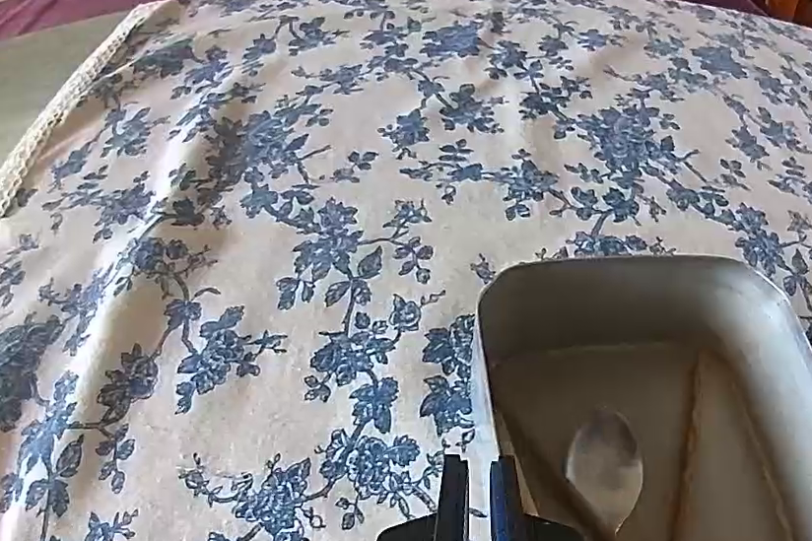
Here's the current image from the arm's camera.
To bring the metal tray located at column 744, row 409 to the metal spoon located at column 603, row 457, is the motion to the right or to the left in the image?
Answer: left
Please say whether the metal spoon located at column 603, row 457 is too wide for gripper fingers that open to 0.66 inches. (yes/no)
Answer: yes
